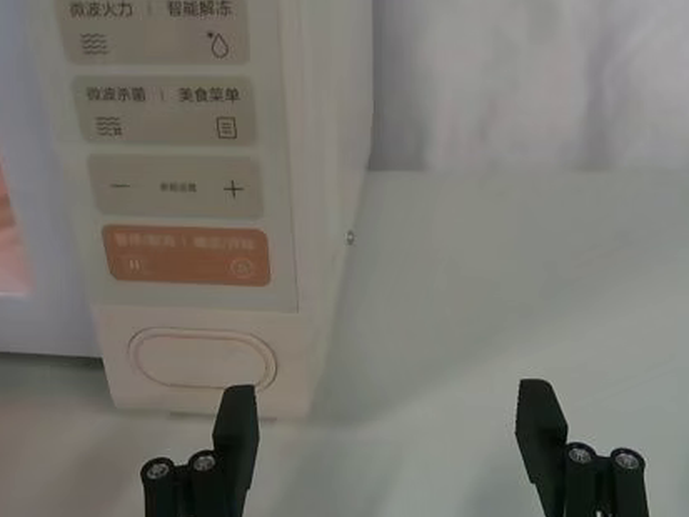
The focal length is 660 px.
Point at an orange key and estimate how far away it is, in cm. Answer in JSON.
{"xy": [186, 257], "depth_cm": 22.5}
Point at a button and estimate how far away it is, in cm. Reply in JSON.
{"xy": [202, 361], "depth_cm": 24.5}
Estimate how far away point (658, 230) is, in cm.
41.0
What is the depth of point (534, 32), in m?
0.52
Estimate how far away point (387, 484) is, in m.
0.24
